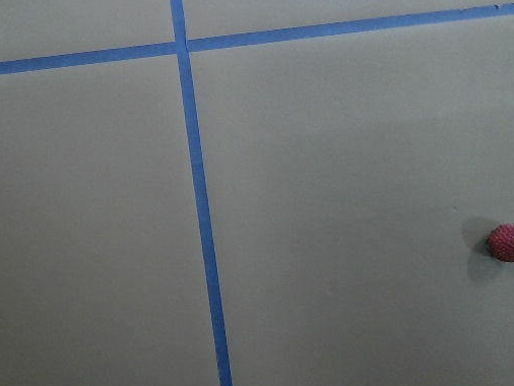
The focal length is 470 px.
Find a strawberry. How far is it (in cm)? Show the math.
Pixel: (502, 240)
Endpoints: (501, 226), (501, 260)
Apparent span = 260 - 226 = 34 px
Physical span ~ 2.8 cm
Depth = focal length * physical span / apparent span = 470 * 2.8 / 34 = 38.7 cm
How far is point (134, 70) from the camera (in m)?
0.384
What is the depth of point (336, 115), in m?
0.390
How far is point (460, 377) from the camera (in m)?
0.391
